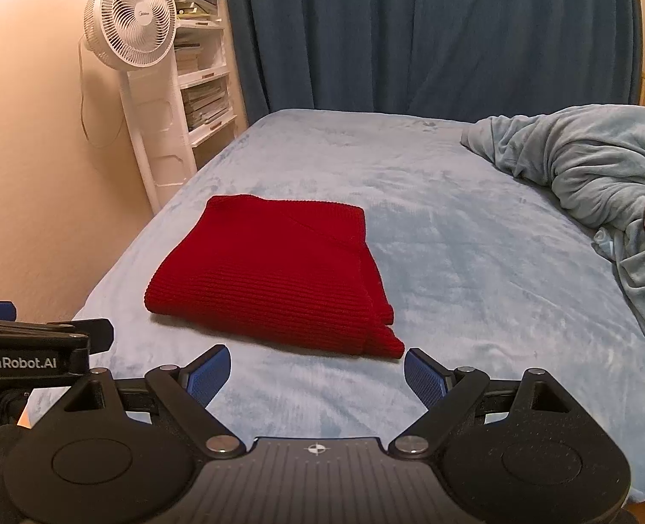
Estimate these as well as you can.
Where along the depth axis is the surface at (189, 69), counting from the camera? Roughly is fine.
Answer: Approximately 105 cm.
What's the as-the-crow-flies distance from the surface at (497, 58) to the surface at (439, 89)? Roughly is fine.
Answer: That's roughly 32 cm.
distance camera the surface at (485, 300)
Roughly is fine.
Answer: 43 cm.
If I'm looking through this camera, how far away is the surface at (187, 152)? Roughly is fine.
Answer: 106 cm or so.
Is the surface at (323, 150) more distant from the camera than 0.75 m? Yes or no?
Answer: yes
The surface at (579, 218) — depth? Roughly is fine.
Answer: About 59 cm.
